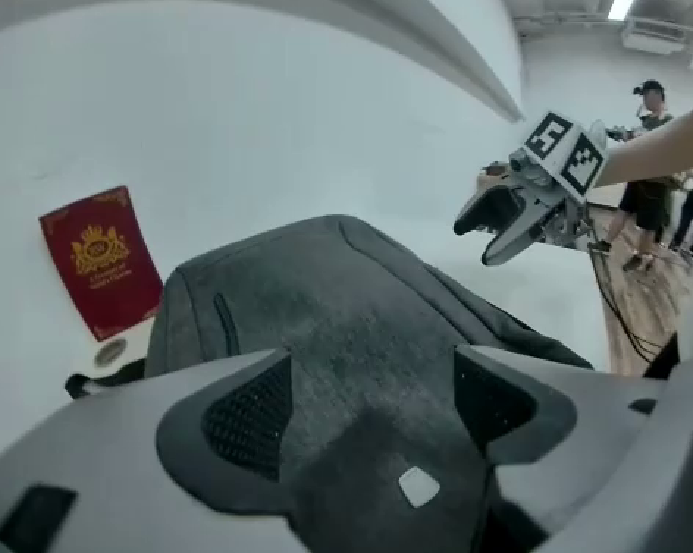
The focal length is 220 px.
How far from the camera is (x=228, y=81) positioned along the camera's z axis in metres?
0.311

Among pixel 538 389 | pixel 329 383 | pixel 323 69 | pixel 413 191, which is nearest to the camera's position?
pixel 538 389

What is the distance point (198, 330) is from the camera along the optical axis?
21.4 cm

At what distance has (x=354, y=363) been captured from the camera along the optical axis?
0.582ft

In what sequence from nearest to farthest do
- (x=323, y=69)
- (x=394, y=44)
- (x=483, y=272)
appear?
(x=483, y=272)
(x=323, y=69)
(x=394, y=44)

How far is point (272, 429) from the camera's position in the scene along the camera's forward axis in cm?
7.5

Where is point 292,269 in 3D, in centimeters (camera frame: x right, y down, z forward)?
(-5.7, -0.7, 23.6)

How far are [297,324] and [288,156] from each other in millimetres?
422

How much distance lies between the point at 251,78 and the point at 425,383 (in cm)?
57.6

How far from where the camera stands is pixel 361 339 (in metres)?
0.187

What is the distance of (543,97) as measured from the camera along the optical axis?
72.05 inches

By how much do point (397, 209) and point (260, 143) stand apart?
566 millimetres

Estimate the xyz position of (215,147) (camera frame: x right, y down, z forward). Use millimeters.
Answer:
(-259, -236, 354)

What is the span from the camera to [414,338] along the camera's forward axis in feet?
0.605

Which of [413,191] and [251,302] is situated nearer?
[251,302]

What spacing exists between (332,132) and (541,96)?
3.875m

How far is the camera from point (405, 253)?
0.270 metres

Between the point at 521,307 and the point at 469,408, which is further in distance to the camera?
the point at 521,307

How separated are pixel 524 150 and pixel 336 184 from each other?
48.1cm

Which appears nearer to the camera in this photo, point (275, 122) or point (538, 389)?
point (538, 389)

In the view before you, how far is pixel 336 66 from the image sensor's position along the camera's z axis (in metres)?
0.436

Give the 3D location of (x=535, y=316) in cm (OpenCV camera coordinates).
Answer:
(24.7, 6.2, 23.6)

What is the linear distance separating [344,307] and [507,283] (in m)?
0.272
